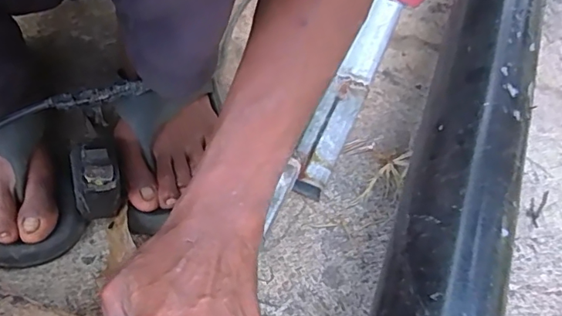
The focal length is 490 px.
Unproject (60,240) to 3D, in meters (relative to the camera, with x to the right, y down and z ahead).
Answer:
(-0.176, 0.066, 0.368)

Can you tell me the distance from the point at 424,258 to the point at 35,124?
314 millimetres

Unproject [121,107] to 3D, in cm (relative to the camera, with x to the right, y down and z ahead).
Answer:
(-13.4, -4.1, 40.4)

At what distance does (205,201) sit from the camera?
286 mm

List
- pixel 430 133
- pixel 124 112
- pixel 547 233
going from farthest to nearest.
pixel 547 233 > pixel 124 112 > pixel 430 133

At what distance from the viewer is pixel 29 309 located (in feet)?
0.995

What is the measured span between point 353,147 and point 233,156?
220 mm

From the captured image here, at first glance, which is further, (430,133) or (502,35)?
(502,35)

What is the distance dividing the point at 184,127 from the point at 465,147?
22.3 cm

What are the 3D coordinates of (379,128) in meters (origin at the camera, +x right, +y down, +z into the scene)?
(0.095, -0.026, 0.502)

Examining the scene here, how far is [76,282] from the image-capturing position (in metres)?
0.373

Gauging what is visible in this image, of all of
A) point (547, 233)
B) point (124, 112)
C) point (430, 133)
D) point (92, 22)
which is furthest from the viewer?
point (92, 22)

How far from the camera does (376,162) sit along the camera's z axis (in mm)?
476

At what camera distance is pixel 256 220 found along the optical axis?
29.2 centimetres

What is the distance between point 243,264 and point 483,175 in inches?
6.41

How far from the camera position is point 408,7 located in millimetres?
611

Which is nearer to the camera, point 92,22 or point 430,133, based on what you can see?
point 430,133

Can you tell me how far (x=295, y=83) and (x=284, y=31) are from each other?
2.9 centimetres

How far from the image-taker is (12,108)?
0.365 metres

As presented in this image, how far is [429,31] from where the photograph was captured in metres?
0.590

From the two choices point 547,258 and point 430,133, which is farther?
point 547,258

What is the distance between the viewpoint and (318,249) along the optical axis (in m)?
0.418

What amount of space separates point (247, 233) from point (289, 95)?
85 mm
